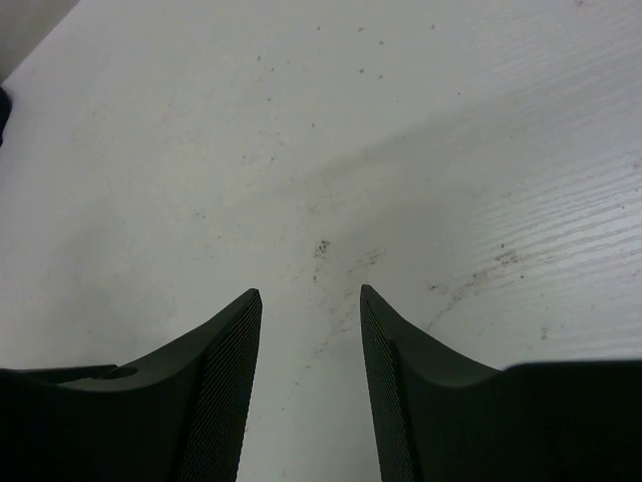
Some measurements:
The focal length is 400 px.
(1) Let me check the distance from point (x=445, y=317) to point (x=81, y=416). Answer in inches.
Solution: 6.4 inches.
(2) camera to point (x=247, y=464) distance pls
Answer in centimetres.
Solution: 22.6 centimetres.
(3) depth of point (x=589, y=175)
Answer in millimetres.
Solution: 164 millimetres.
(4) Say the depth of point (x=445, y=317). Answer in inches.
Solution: 7.2 inches.
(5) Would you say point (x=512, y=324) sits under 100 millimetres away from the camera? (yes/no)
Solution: No.
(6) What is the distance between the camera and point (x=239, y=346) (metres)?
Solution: 0.114 metres.
